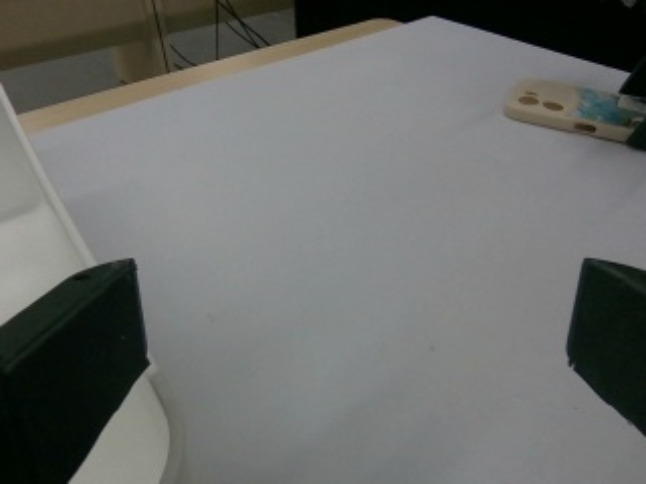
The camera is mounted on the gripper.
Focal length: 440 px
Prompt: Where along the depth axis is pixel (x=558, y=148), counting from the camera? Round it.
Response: 0.37 metres

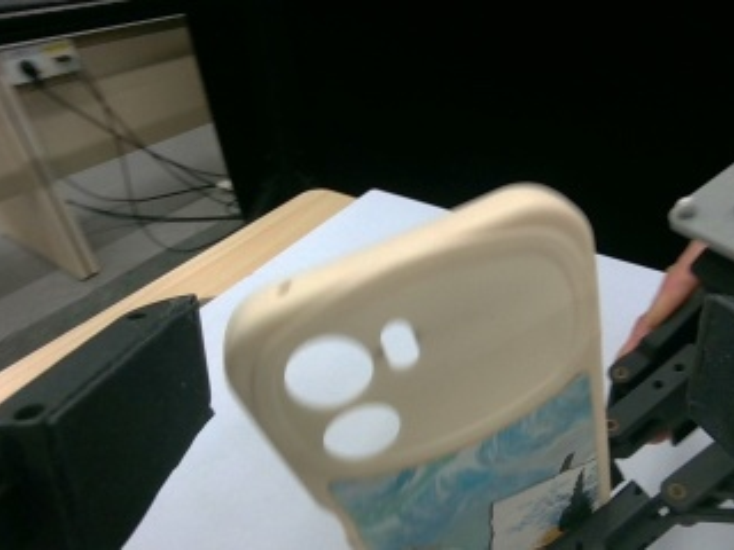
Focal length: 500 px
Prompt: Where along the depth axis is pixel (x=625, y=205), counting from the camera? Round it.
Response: 0.92 metres

